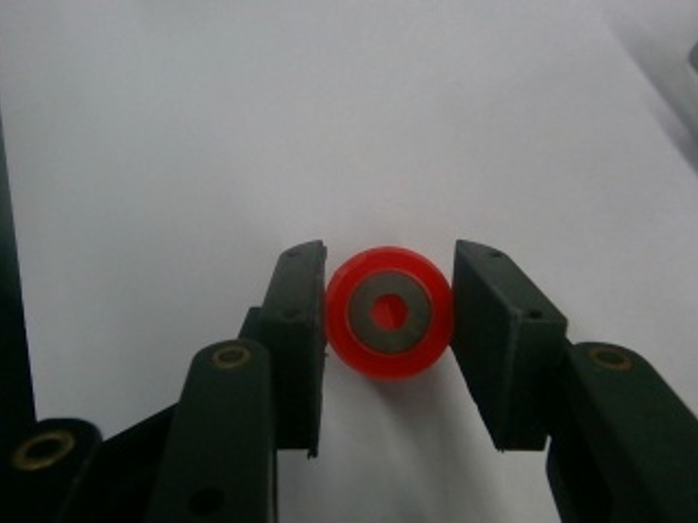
What distance is the small red wheel from the camera at in cm?
8.7 cm

Tell me the distance from the viewpoint to pixel (116, 500). I need it in cm.
5.8 cm

